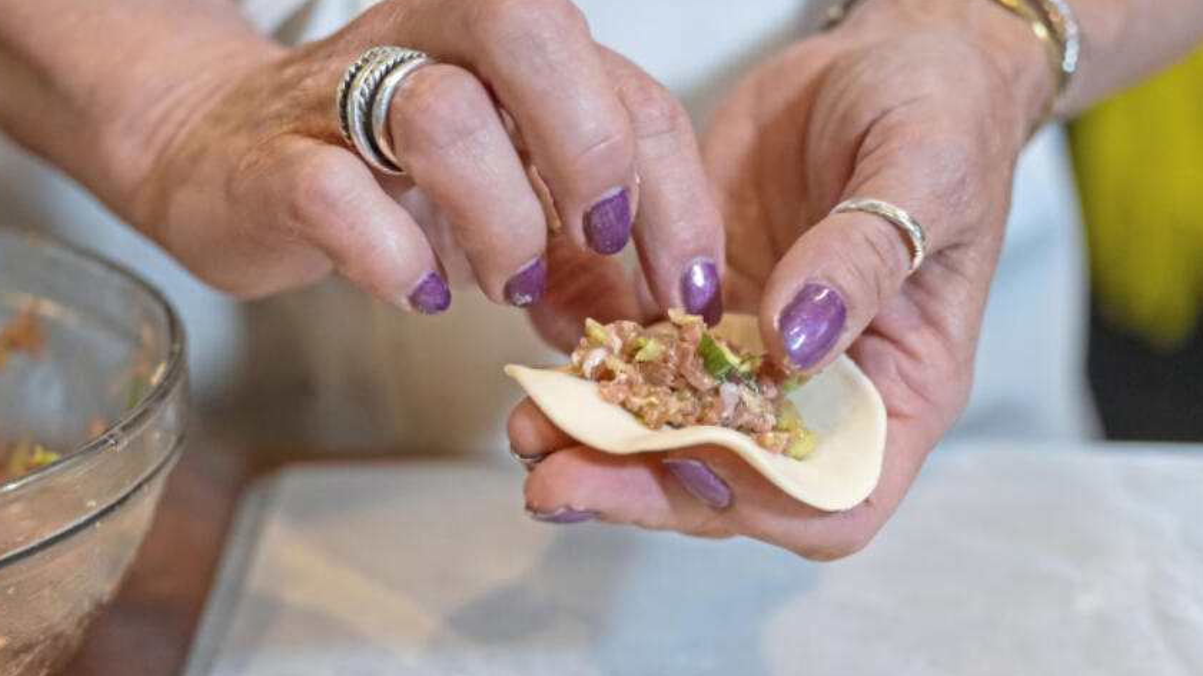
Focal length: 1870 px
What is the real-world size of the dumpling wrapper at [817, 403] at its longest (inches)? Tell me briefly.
At its longest, the dumpling wrapper at [817, 403] measures roughly 3.3 inches.
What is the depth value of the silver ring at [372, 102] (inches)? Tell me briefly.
From the viewpoint of this photo, the silver ring at [372, 102] is 15.2 inches away.
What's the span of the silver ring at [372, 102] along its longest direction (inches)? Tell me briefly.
The physical length of the silver ring at [372, 102] comes to roughly 1.0 inches.
